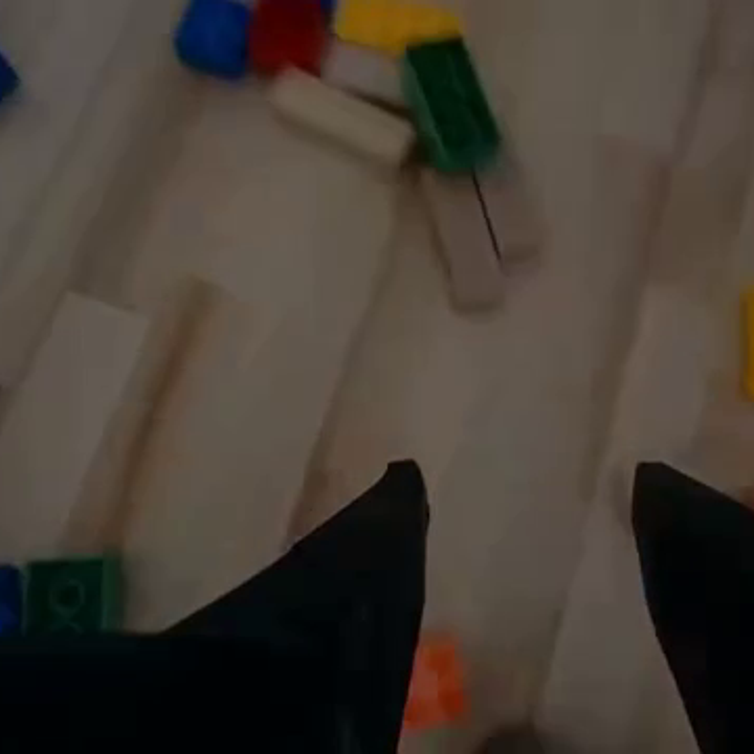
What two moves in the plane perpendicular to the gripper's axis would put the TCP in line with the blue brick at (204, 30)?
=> left by 14.6 centimetres, up by 10.6 centimetres
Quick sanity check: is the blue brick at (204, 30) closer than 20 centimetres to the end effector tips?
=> no
